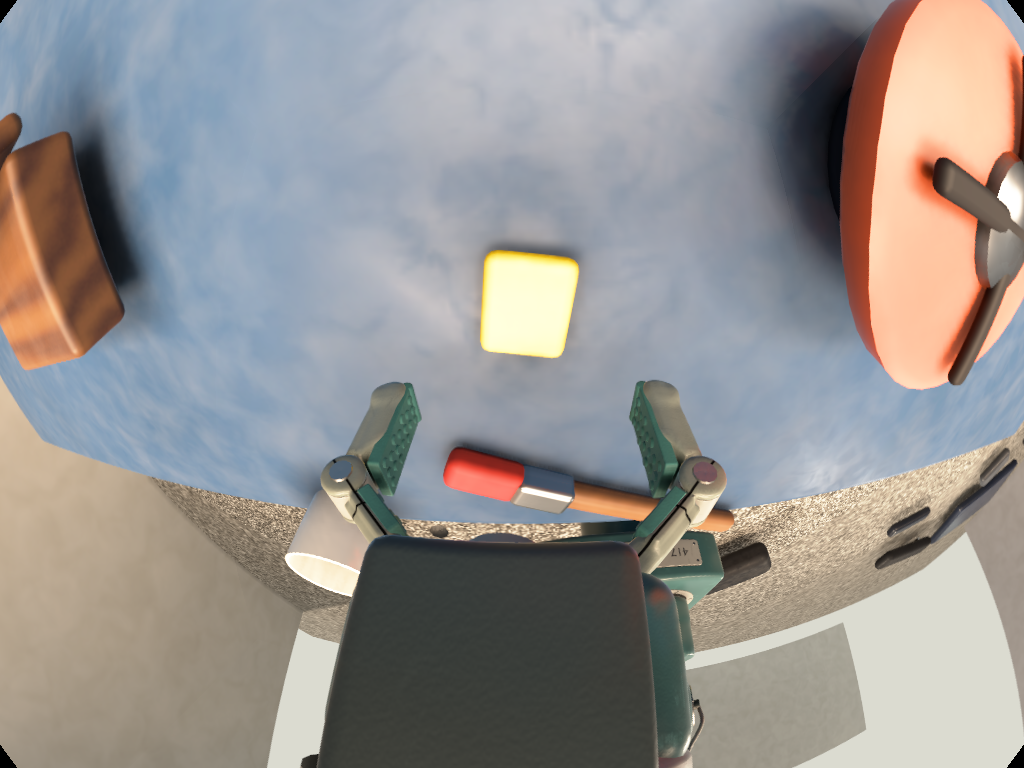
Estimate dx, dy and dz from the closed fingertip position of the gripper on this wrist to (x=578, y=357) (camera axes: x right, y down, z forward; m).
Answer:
(0.030, -0.018, 0.067)

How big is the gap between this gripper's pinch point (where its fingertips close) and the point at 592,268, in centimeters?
7.3

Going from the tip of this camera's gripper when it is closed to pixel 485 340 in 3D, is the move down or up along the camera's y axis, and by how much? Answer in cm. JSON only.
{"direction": "up", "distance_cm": 2.5}

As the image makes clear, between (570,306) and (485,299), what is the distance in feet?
0.121

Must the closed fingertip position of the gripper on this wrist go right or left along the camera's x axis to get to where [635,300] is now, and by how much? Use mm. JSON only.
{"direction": "right", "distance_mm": 53}

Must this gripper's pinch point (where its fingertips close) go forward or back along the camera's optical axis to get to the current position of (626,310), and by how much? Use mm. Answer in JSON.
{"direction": "forward", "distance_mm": 49}

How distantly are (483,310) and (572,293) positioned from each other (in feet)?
0.129

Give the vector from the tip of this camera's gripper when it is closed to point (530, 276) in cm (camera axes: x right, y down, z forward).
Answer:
(0.4, -4.8, 2.9)

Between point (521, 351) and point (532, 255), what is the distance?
0.046 metres

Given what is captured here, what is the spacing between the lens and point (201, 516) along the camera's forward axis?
2427 millimetres

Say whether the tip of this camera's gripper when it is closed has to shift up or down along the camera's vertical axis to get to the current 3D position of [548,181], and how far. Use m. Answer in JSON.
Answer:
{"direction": "up", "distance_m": 0.084}

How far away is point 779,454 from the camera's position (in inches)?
9.15

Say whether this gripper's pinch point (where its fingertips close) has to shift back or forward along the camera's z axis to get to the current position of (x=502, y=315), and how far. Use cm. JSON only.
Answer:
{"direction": "forward", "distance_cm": 4.2}

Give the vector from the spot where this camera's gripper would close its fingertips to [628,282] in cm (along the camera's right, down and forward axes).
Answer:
(4.8, -5.0, 4.0)

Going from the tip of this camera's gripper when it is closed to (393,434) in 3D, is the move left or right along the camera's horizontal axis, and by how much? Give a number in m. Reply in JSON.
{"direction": "left", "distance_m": 0.037}

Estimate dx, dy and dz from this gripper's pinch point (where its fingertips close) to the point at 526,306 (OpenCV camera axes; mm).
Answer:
(2, -38, 38)

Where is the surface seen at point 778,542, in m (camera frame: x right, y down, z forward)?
(1.998, 1.188, 2.164)

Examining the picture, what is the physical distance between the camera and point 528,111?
0.380 feet

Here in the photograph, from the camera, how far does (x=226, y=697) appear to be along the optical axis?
2.207 meters

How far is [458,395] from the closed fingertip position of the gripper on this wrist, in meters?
0.093
